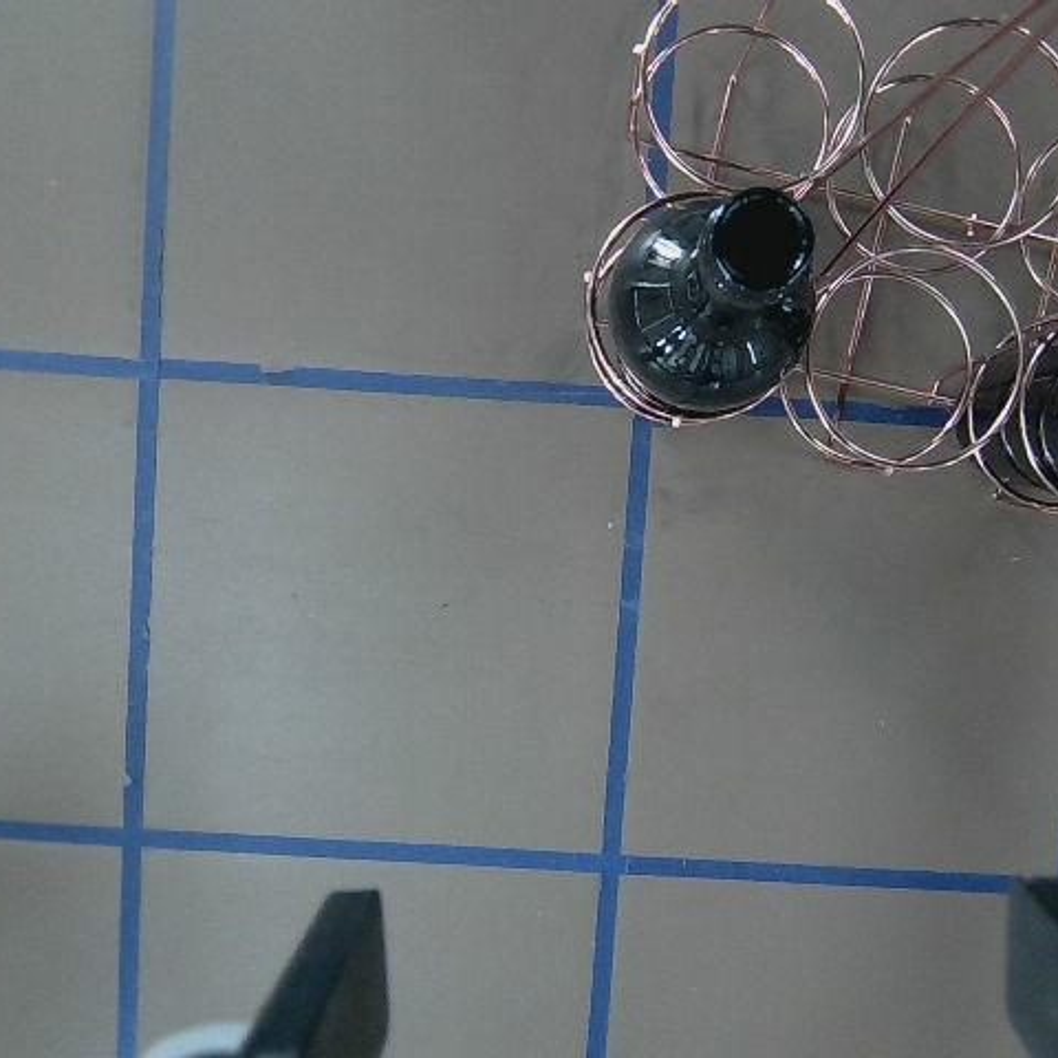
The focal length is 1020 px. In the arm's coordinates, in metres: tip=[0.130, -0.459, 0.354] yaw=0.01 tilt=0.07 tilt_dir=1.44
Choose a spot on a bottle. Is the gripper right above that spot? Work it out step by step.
Bottle: at (728, 351)
Spot straight below the gripper: (633, 627)
Gap right in the picture: about 0.028 m
Gap up in the picture: about 0.113 m
Picture right, in the arm's axes = (cos(yaw), sin(yaw)) = (cos(0.01), sin(0.01)) = (1.000, 0.010)
Picture up, in the arm's axes = (-sin(yaw), cos(yaw)) = (-0.010, 1.000)
Move = gap right * picture right + gap up * picture up = 0.028 * (1.000, 0.010) + 0.113 * (-0.010, 1.000) = (0.027, 0.113) m
New position = tip + move = (0.130, -0.459) + (0.027, 0.113) = (0.157, -0.346) m
Distance to move = sqrt(0.027^2 + 0.113^2) = 0.116 m
Lined up (within 0.02 m)? 0.116 >= 0.02, so no
